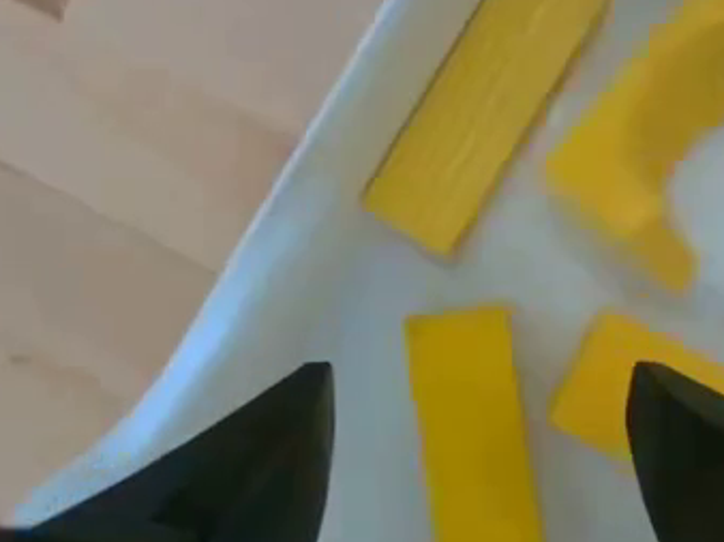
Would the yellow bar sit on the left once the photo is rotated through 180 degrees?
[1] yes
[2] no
1
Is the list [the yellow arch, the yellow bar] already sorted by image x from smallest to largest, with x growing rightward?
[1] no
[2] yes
1
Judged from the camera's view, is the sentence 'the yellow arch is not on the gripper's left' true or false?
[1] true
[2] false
1
